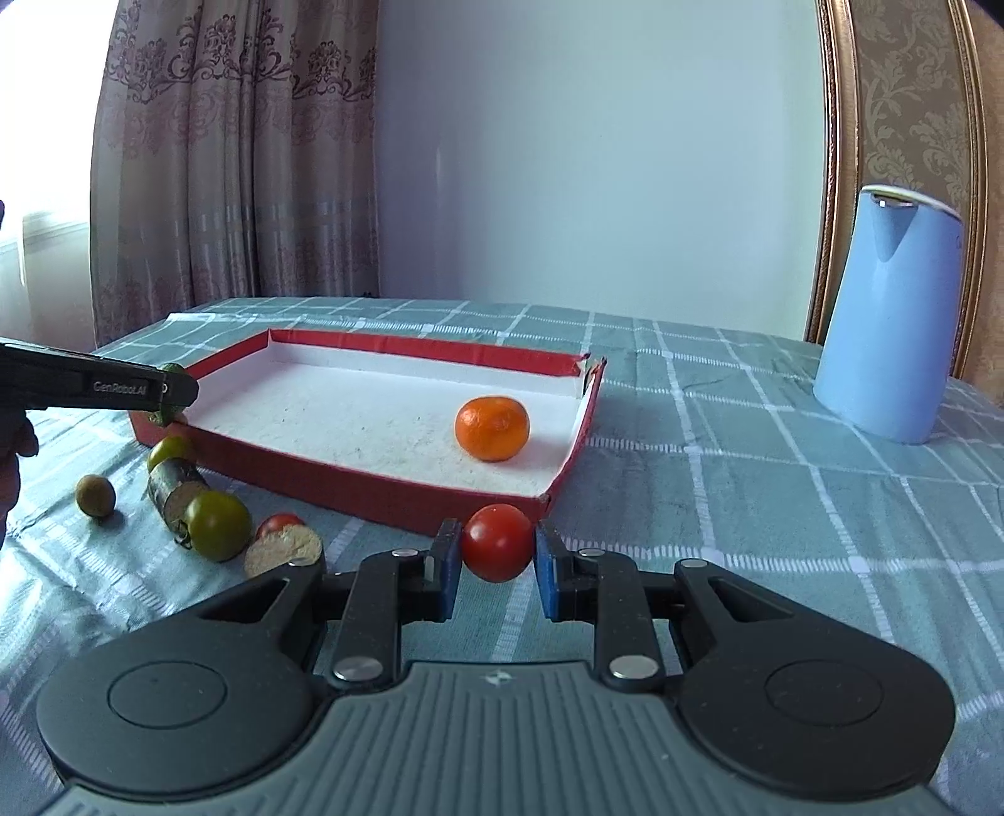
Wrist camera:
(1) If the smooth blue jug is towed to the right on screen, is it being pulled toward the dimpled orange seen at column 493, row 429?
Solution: no
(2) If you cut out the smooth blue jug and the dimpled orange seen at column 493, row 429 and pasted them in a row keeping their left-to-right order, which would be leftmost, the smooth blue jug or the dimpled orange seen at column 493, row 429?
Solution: the dimpled orange
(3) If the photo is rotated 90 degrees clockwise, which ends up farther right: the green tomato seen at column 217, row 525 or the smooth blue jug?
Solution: the smooth blue jug
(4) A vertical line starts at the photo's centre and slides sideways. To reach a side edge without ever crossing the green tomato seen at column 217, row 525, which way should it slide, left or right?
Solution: right
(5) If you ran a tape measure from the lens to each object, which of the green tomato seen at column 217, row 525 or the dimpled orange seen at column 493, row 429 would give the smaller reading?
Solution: the green tomato
